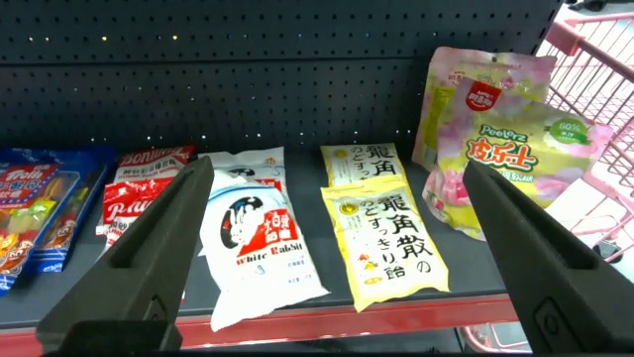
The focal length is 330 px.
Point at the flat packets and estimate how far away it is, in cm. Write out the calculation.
Position in the image: (381, 223)
Endpoints: (340, 252), (425, 227)
Size in the image = √((425 − 340)² + (252 − 227)²) = 89 px
Real size ≈ 10.8 cm
Distance = focal length × real size ÷ size in the image = 330 × 10.8 ÷ 89 = 40.0 cm
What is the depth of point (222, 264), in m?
0.347
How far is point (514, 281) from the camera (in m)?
0.097
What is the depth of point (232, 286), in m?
0.326
